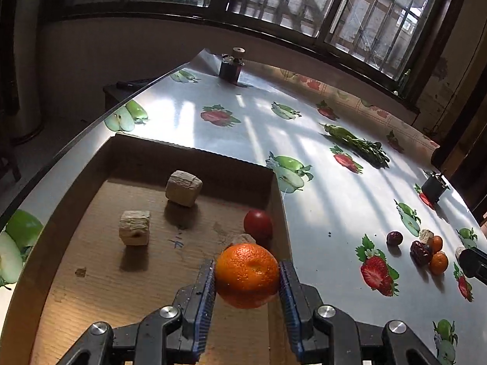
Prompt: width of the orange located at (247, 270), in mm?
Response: Best guess: 29 millimeters.

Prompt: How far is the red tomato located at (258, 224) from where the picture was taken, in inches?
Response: The red tomato located at (258, 224) sits about 9.1 inches away.

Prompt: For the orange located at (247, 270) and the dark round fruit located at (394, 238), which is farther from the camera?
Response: The dark round fruit, I'd say.

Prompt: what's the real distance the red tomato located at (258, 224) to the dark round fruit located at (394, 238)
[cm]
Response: Roughly 21.5 centimeters in a straight line.

